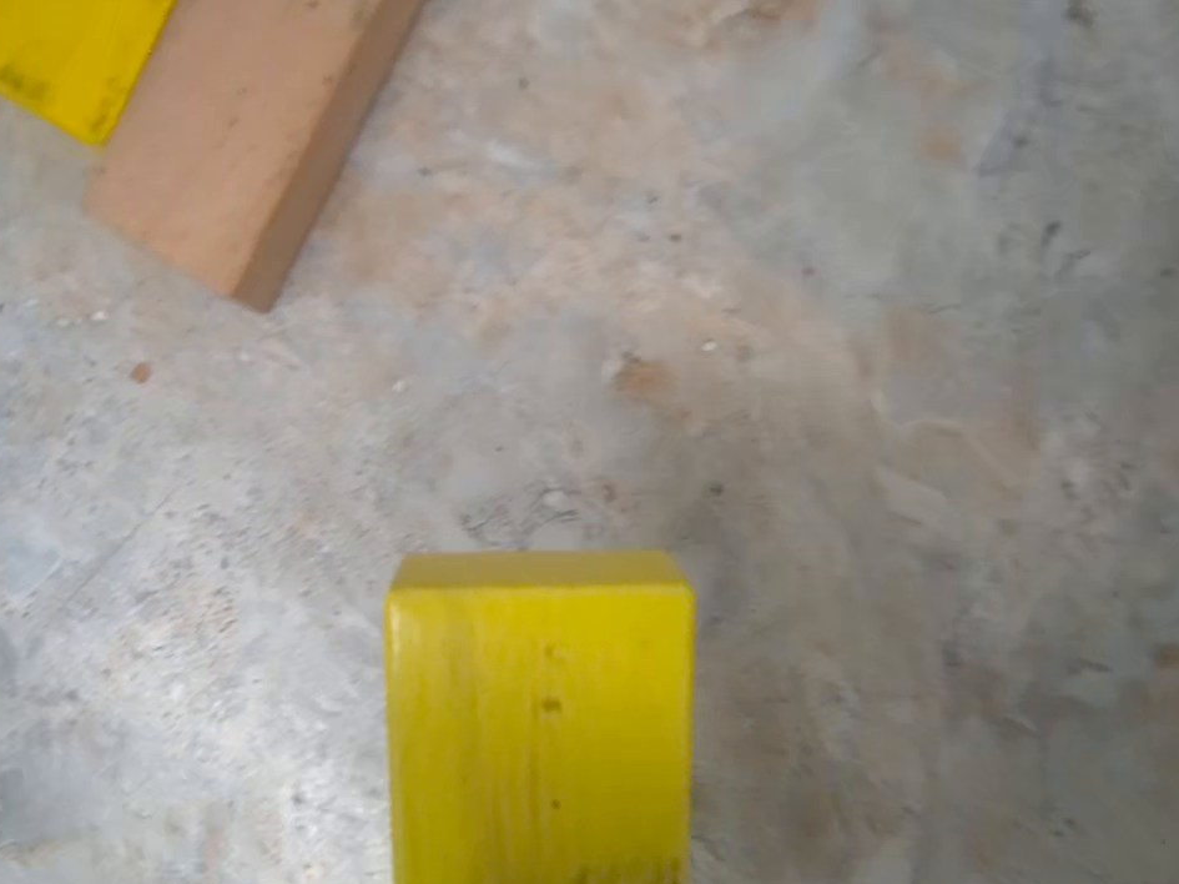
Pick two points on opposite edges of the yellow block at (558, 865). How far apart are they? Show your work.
Actual span ≈ 2.8 cm
Edge pixels: (394, 865), (686, 865)
Apparent span = 686 - 394 = 292 px
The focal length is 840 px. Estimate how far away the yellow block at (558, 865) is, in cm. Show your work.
Depth = focal length × actual span / apparent span = 840 × 2.8 / 292 = 8.1 cm
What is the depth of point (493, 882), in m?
0.081
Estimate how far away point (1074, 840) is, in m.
0.134
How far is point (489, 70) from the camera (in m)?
0.144
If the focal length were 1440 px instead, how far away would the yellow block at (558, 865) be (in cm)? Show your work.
Depth = focal length × actual span / apparent span = 1440 × 2.8 / 292 = 13.8 cm
